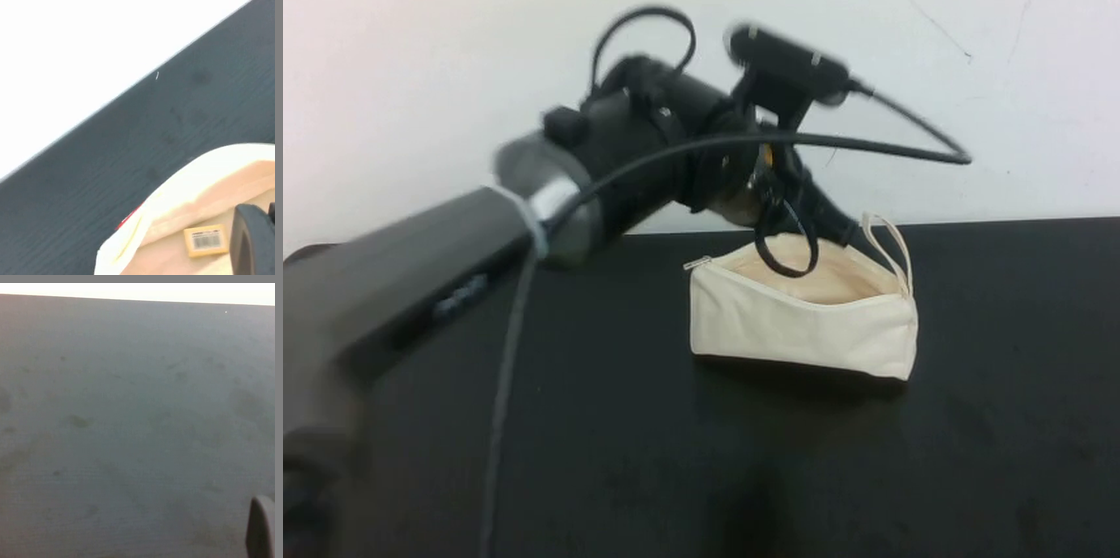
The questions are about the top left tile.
3D distance between point (131, 63) and the tan-yellow eraser at (206, 239): 193 millimetres
deeper object, the tan-yellow eraser at (206, 239) vs point (147, 192): point (147, 192)
lens-to-point (177, 143) distance: 334 millimetres
